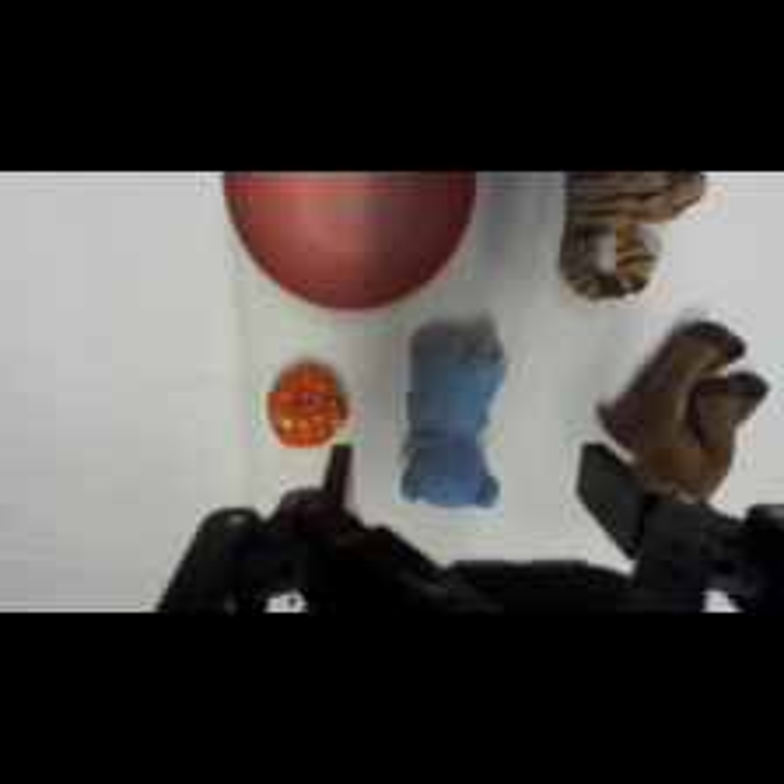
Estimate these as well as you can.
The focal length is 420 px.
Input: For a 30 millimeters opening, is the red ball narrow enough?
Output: no
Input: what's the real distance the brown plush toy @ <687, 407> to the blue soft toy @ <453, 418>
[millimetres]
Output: 212 millimeters
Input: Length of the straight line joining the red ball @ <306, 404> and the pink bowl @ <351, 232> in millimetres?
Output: 146 millimeters
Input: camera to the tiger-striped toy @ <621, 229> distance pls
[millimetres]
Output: 302 millimeters
